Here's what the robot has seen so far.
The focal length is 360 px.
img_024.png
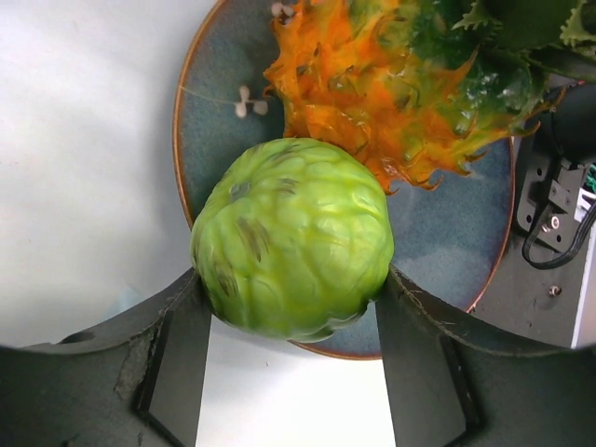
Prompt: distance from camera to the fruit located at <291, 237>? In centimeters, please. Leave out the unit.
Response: 10.8

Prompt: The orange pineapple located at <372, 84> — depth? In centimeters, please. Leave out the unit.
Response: 12.3

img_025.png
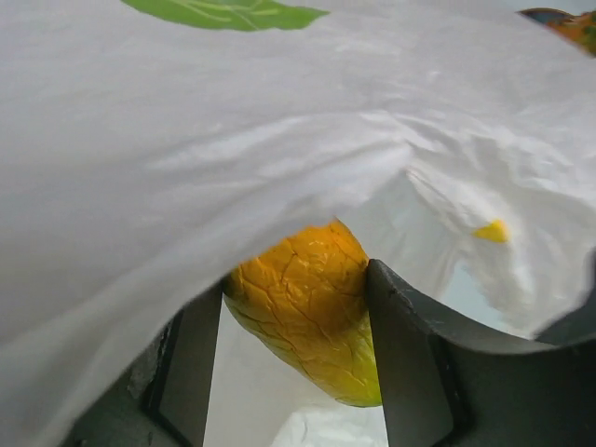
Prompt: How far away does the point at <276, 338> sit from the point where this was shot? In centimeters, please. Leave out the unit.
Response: 13.5

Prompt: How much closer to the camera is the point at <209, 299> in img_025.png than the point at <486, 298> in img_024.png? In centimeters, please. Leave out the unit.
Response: 14.8

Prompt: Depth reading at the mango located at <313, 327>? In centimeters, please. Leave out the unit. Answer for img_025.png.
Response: 13.1

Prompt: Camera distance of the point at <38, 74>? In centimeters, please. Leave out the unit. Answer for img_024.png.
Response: 15.5

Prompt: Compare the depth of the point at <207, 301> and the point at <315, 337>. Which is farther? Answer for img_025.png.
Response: point at <315, 337>

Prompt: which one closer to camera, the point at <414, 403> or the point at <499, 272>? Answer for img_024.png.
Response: point at <414, 403>

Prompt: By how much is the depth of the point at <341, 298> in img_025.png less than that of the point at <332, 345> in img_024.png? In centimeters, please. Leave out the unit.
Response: 4.7

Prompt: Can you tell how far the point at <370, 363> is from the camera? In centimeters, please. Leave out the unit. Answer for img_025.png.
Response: 14.0

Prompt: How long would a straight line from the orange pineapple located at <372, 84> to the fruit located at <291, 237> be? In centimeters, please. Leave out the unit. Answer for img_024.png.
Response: 6.0

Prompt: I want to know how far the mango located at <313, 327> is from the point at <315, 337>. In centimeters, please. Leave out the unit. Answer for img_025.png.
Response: 0.4

